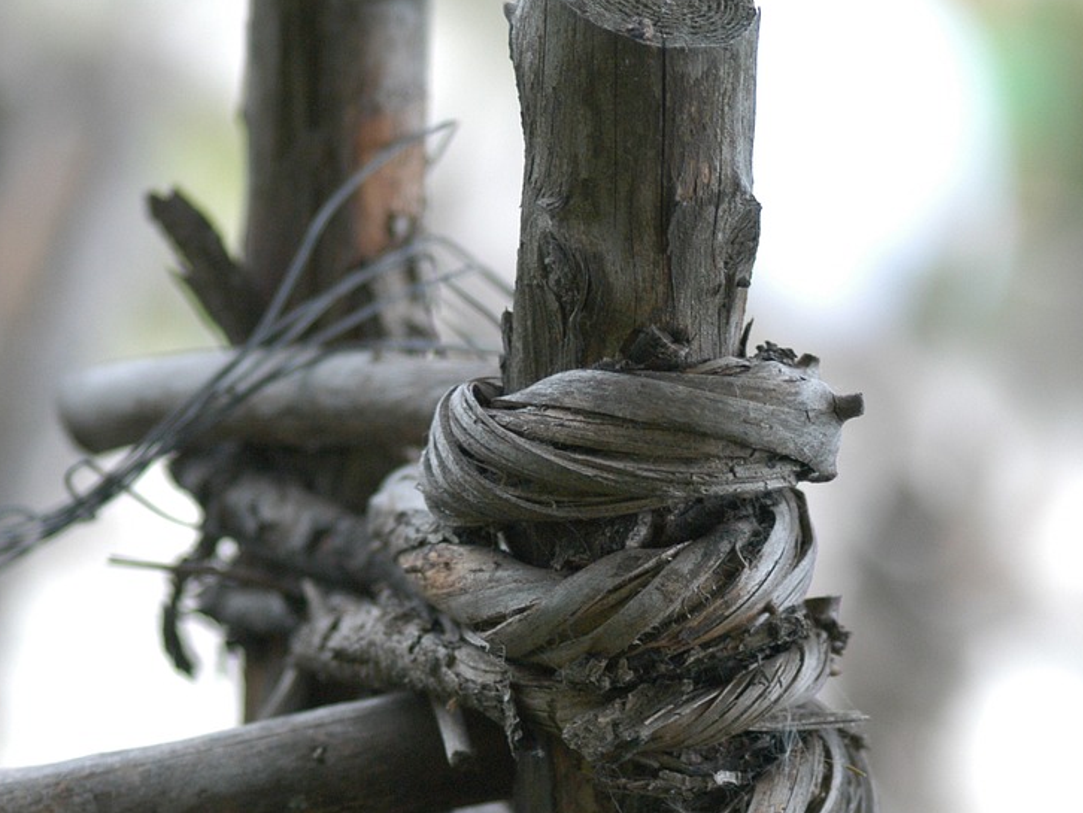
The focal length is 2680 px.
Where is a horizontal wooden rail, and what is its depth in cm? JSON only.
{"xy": [276, 400], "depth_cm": 84.6}
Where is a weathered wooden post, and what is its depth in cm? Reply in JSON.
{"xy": [627, 302], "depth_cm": 57.6}
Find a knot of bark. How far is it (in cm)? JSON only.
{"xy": [640, 695], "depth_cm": 57.7}
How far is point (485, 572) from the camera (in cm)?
59.9
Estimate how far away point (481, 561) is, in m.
0.60
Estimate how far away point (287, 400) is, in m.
0.84
